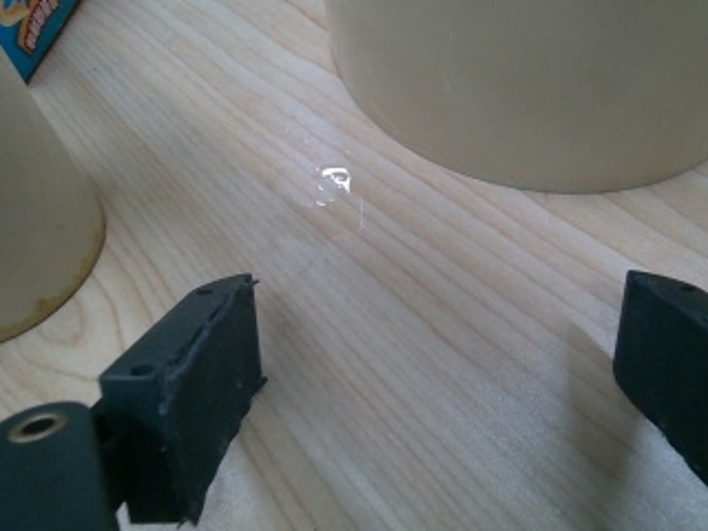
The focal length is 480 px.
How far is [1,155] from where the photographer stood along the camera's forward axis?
0.301 feet

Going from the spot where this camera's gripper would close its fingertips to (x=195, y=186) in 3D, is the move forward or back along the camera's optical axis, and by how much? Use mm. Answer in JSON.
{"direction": "forward", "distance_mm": 20}

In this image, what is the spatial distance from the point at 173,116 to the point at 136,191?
28 mm

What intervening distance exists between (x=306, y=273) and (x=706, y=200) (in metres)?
0.105

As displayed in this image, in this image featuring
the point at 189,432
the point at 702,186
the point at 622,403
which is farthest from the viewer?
the point at 702,186

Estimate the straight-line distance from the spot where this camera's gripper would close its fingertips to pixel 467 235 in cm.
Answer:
2.0

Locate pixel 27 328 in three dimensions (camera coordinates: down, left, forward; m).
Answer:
(0.014, 0.073, 0.113)

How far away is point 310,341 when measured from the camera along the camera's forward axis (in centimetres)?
10.7

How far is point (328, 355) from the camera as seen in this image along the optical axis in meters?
0.105

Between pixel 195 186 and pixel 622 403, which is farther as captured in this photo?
pixel 195 186

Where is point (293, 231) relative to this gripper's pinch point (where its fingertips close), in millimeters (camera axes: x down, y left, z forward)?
(-17, 33, 11)

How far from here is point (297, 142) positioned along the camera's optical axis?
0.447ft

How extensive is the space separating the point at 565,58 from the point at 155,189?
4.08 inches

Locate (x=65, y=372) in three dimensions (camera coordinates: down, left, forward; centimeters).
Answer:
(2.3, 6.2, 10.8)

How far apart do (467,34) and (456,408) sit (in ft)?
0.245

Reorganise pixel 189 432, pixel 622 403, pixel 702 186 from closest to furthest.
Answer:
pixel 189 432, pixel 622 403, pixel 702 186

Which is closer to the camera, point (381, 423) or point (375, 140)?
point (381, 423)

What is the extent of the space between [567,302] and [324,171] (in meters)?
0.070

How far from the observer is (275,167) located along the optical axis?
133 mm

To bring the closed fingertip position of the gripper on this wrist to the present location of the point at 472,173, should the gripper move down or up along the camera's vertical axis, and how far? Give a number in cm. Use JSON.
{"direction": "up", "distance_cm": 3.3}

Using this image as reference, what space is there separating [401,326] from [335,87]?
0.080 metres

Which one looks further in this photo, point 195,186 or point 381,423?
point 195,186

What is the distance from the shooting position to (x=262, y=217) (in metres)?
0.125

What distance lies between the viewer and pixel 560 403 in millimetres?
96

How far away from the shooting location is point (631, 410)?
0.309 ft

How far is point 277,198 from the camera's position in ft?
0.417

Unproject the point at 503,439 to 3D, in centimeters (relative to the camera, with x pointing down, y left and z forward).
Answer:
(3.5, -3.0, 9.4)
